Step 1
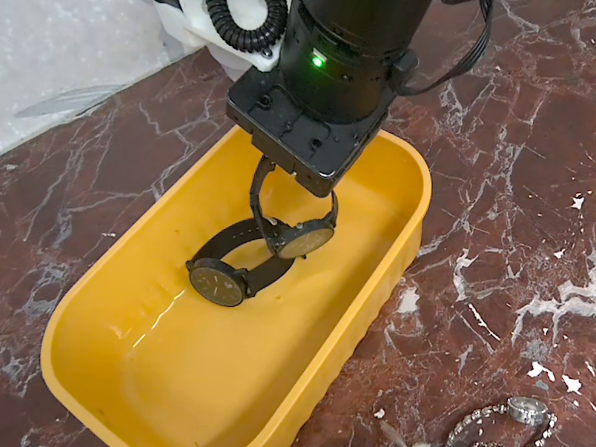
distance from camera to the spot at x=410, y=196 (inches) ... 15
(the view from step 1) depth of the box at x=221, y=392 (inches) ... 14
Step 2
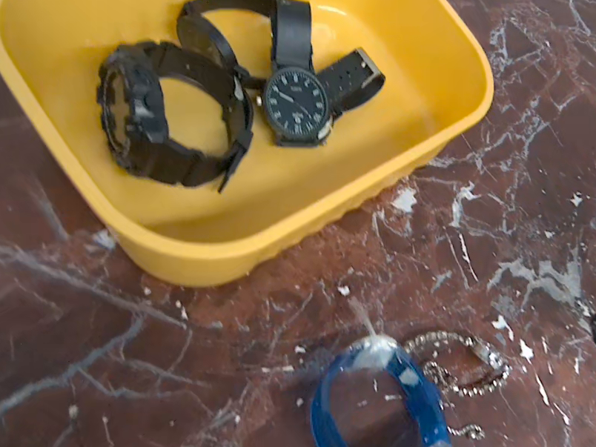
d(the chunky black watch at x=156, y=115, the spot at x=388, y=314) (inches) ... 6
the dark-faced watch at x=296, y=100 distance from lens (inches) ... 12
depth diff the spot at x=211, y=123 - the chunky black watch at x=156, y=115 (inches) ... 2
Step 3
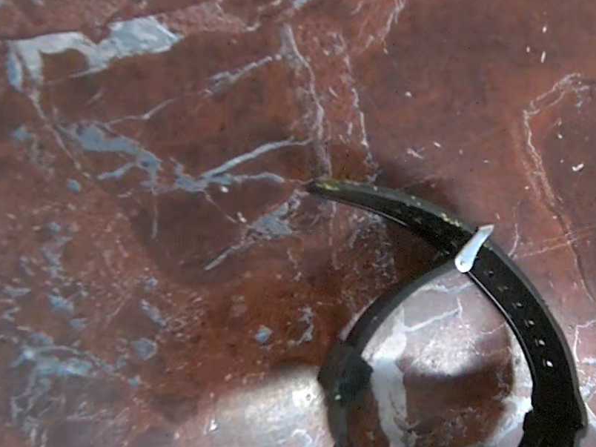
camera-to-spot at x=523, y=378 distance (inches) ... 6
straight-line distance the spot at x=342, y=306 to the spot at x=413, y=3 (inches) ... 3
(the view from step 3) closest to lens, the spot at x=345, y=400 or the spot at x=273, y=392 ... spot at x=345, y=400
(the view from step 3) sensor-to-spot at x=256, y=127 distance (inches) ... 6
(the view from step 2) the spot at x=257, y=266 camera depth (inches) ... 11
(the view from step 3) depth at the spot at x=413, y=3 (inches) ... 5
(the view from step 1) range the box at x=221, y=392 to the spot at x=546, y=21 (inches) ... 18
